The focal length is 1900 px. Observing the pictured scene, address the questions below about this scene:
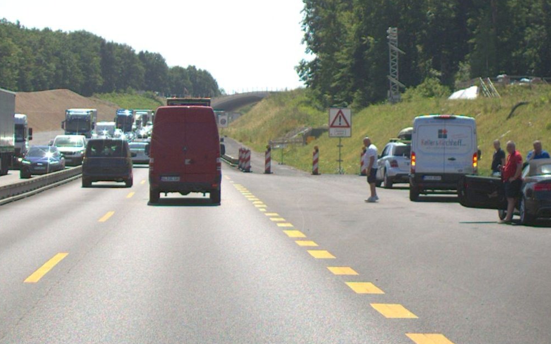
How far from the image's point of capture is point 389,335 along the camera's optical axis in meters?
15.7

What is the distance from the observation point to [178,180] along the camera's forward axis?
50.0m

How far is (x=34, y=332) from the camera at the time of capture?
15.6 meters

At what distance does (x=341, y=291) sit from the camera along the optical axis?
20415 millimetres

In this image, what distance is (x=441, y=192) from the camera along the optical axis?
2246 inches

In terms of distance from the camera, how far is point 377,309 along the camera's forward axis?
18.3 m

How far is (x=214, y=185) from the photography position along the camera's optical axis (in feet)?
164

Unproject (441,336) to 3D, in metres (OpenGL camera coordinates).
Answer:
(1.36, -1.35, -15.66)

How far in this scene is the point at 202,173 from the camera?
50059 millimetres

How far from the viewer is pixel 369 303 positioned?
61.7ft
